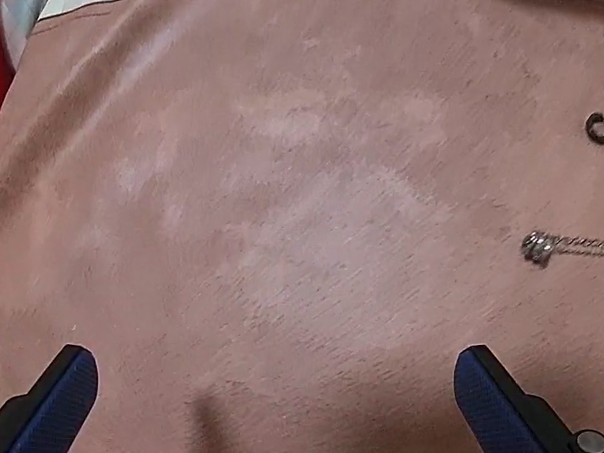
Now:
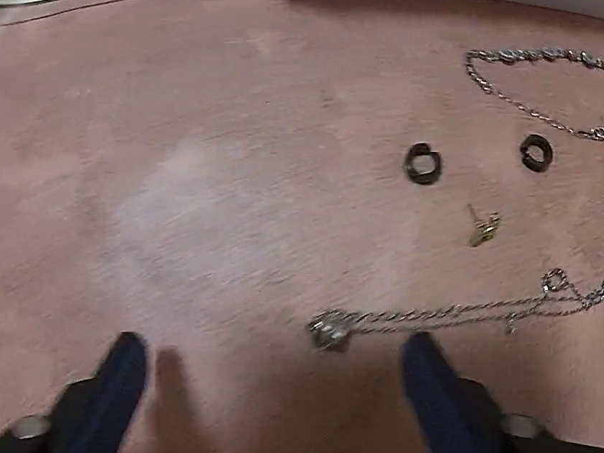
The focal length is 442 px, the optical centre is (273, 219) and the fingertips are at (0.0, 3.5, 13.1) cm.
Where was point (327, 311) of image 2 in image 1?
[534, 233]
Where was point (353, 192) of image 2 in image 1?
[549, 145]
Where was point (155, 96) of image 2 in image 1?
[388, 52]
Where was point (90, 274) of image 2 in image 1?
[335, 189]
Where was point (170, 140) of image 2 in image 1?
[404, 89]
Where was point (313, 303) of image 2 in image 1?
[523, 226]
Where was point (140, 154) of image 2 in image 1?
[379, 97]
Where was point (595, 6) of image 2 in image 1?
out of view
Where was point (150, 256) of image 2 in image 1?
[392, 178]
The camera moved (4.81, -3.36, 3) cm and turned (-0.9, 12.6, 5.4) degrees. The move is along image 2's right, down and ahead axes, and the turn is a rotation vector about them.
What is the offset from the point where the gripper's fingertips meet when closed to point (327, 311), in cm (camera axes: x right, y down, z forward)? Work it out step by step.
In image 1: (534, 233)
Lens distortion: noticeable, but triangulation still works here
Without the rotation = (534, 233) rotated by (0.9, -12.6, -5.4) degrees = (416, 207)
Parallax in y = 207 - 311 = -104 px
Pixels from centre = 207 - 219 = -12 px
Depth = (focal length * move down - pixels from centre * move ahead) / parallax = (442 * (-3.36) - (-12) * 3) / (-104) = (-1485.12 - (-36)) / (-104) = -1449.12 / (-104) = 13.9 cm
Right of the camera = (x - centre x) * depth / focal length = (327 - 273) * 13.9 / 442 = 1.7 cm
Down from the camera = (y - centre y) * depth / focal length = (311 - 219) * 13.9 / 442 = 2.9 cm
Offset = (right, down, depth) - fingertips = (1.7, 2.9, 13.9) - (0.0, 3.5, 13.1) = (1.7, -0.6, 0.8) cm
Would closing now pinch that exact spot? maybe
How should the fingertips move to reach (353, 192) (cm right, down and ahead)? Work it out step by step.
In image 1: (549, 145)
Lens distortion: too large to triangulate
Depth by eye ≈ 14.5 cm
Right of the camera = (x - centre x) * depth / focal length = (353 - 273) * 14.5 / 442 = 2.6 cm
Down from the camera = (y - centre y) * depth / focal length = (192 - 219) * 14.5 / 442 = -0.9 cm
Offset = (right, down, depth) - fingertips = (2.6, -0.9, 14.5) - (0.0, 3.5, 13.1) = (2.6, -4.4, 1.4) cm
Would closing now pinch that exact spot? no
